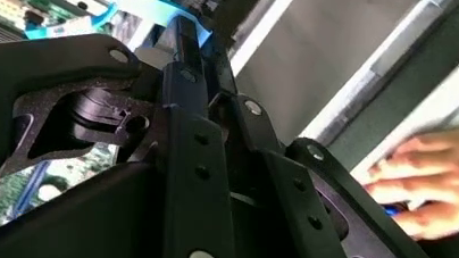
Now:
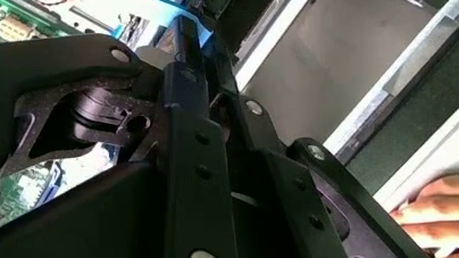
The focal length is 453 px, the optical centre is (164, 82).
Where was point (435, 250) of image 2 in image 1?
[409, 202]
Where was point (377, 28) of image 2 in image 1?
[364, 5]
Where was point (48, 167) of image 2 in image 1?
hidden
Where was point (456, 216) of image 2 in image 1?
[428, 171]
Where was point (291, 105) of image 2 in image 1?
[280, 75]
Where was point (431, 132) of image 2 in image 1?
[413, 108]
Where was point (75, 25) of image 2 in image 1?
out of view
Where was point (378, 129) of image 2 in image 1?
[366, 106]
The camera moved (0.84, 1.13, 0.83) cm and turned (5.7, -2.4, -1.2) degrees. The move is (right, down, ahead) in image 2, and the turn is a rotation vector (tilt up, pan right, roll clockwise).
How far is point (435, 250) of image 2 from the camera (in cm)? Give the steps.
In image 1: (409, 202)
Lens distortion: too large to triangulate
Depth by eye ≈ 37.0 cm
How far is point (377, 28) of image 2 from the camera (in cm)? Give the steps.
In image 1: (364, 5)
Lens distortion: small
With the camera's turn undone = (364, 5) rotated by (-5.7, 2.4, 1.2) degrees = (386, 54)
Shift in y = 54 - 28 = 26 px
Pixels from centre = 54 - 82 = -28 px
Depth = (focal length · move down - pixels from centre · move ahead) / shift = (453 · 1.13 - (-28) · 0.83) / 26 = (511.89 - (-23.24)) / 26 = 535.13 / 26 = 20.6 cm
